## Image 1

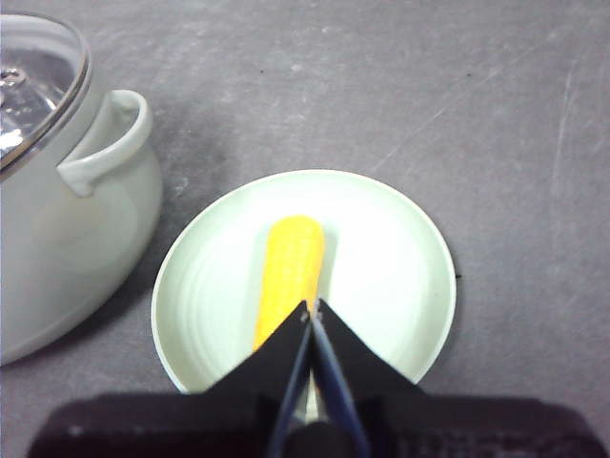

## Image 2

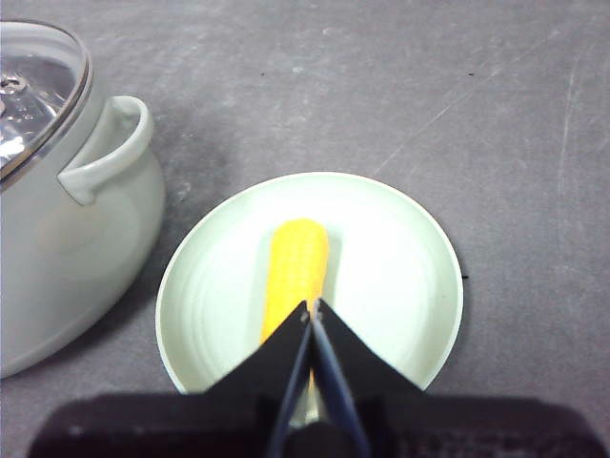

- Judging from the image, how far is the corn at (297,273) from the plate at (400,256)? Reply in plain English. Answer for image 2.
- My estimate is 0.083 metres.
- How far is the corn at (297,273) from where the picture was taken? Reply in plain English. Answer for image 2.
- The depth is 0.271 metres.
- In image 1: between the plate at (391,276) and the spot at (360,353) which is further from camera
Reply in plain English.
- Probably the plate at (391,276).
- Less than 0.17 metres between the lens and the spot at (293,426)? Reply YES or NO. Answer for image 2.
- YES
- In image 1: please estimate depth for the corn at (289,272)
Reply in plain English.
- 0.272 metres, roughly.
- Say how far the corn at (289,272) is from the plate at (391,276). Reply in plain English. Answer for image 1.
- Approximately 0.078 metres.
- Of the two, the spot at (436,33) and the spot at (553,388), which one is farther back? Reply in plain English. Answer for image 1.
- The spot at (436,33), it's more distant.
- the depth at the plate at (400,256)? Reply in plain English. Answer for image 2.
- Around 0.310 metres.
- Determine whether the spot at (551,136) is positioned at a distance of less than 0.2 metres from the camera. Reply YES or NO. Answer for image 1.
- NO
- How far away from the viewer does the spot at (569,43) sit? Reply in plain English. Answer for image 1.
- Estimated at 0.463 metres.
